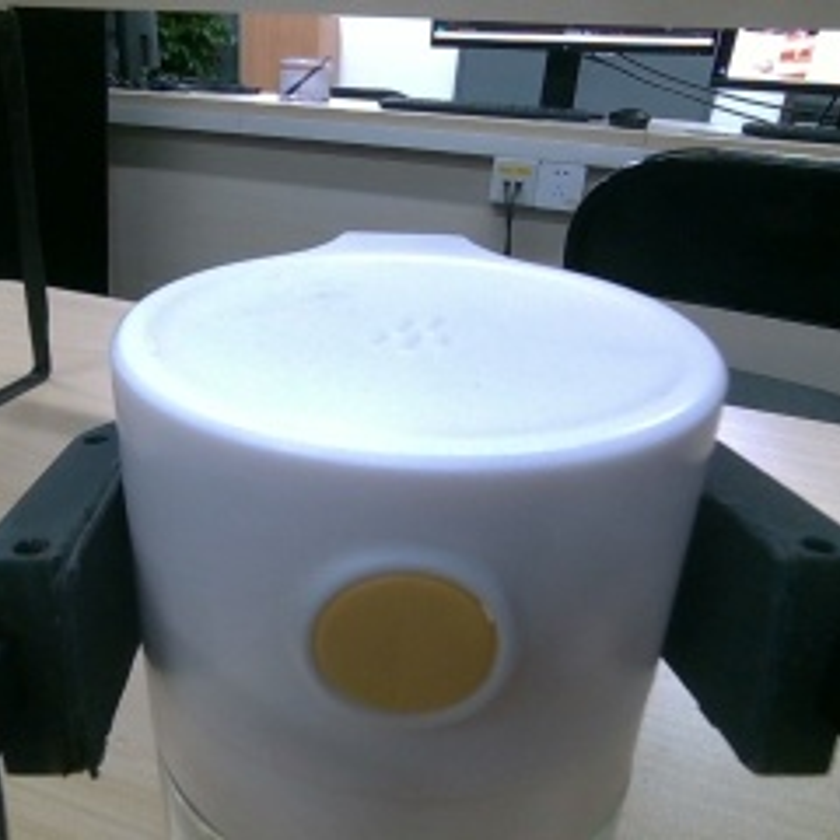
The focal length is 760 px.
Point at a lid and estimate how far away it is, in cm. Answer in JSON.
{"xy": [414, 362], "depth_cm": 7.0}
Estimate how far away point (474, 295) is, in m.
0.09
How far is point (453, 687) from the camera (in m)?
0.06
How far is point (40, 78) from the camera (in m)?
1.33
